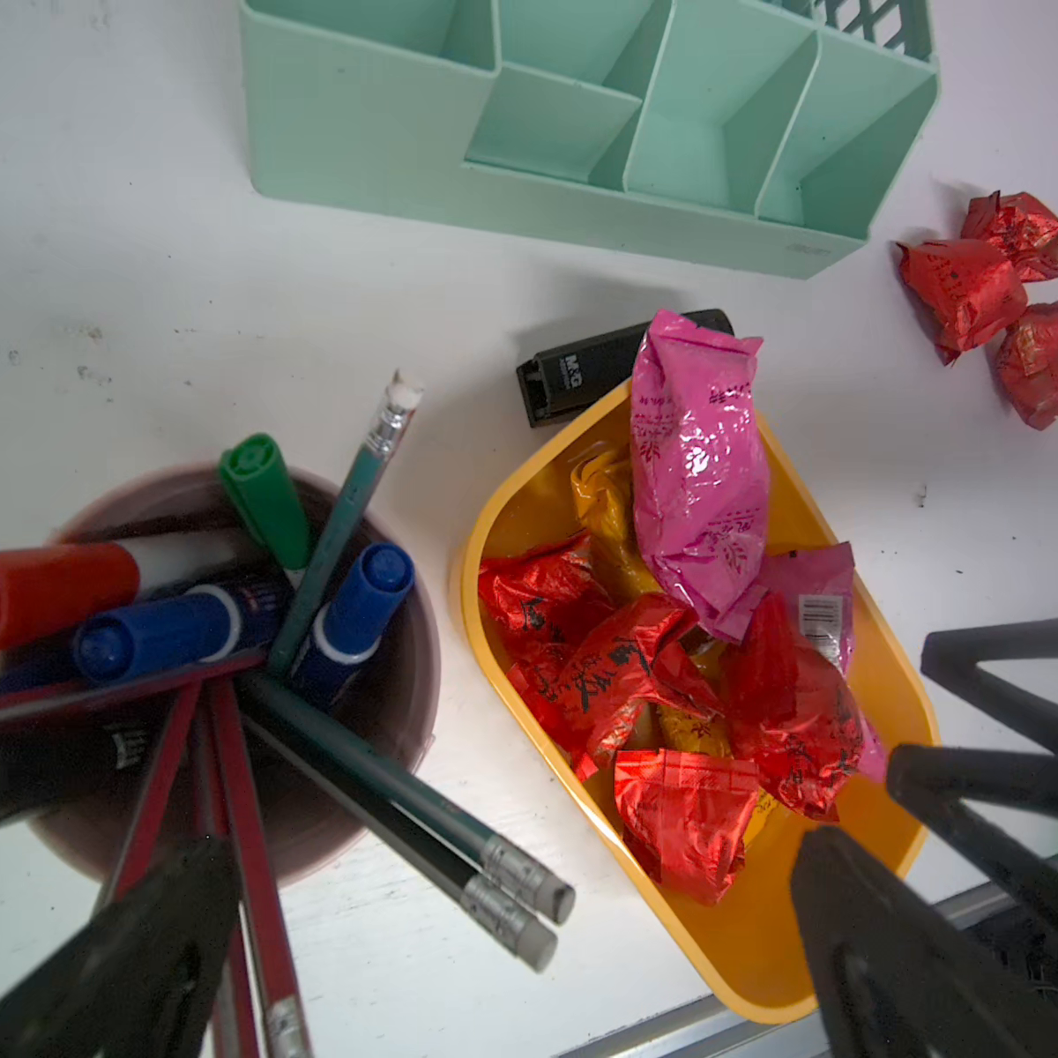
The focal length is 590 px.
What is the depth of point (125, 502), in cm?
14.0
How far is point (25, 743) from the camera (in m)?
0.104
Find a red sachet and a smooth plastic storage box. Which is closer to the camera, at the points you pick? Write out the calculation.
Red sachet: at (685, 795), depth ≈ 22.9 cm
Smooth plastic storage box: at (697, 130), depth ≈ 32.4 cm
Comparison: 22.9 < 32.4
Answer: red sachet
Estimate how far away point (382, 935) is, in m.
0.250
